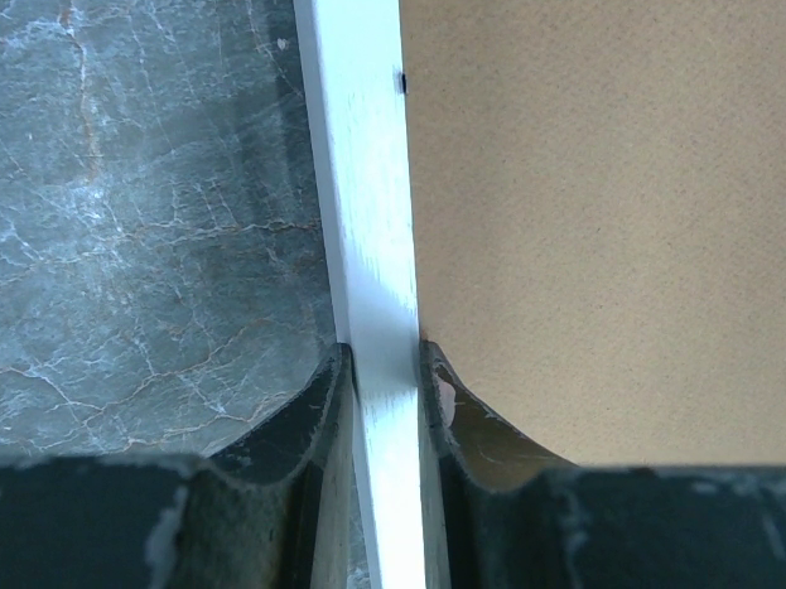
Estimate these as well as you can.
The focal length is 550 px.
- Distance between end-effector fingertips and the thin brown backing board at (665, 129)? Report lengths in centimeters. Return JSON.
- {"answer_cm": 10.2}
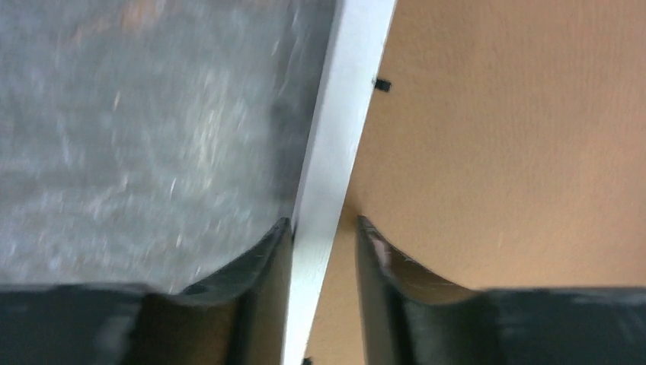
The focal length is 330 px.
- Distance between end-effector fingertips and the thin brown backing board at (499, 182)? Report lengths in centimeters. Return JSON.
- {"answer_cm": 9.0}
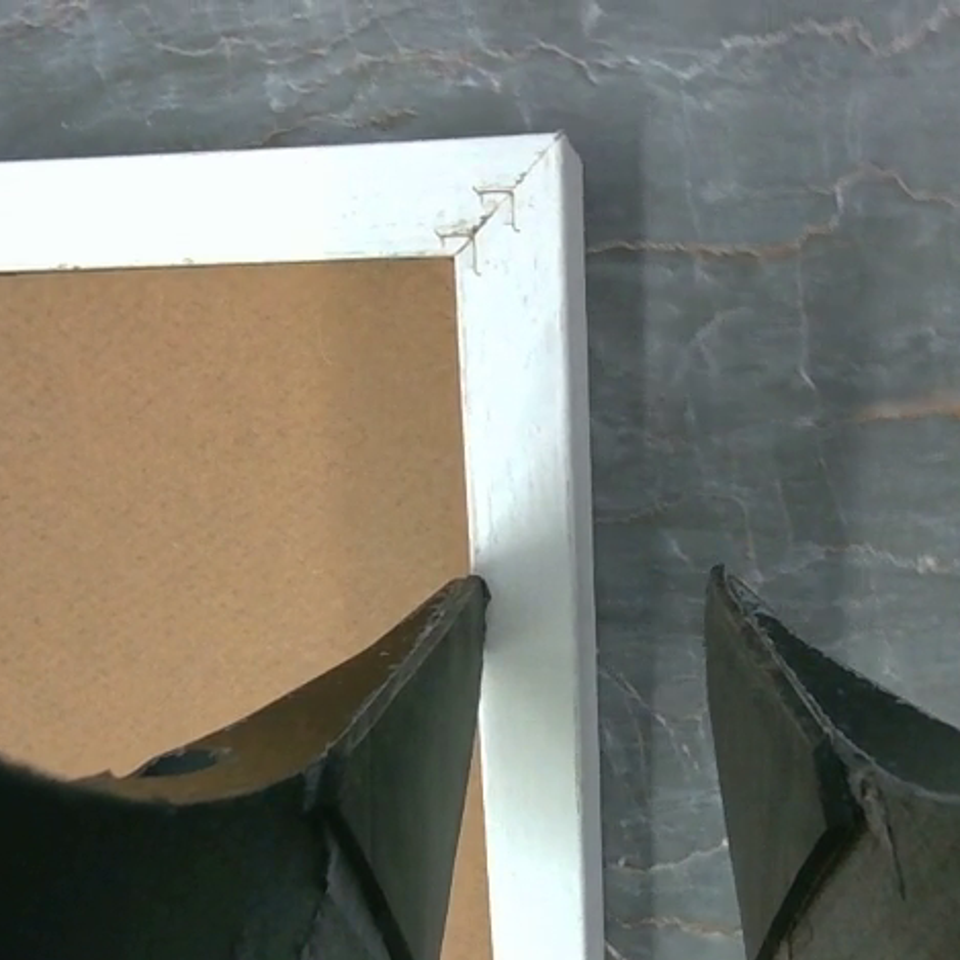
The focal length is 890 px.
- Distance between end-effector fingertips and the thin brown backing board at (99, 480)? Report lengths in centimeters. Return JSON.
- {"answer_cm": 9.8}
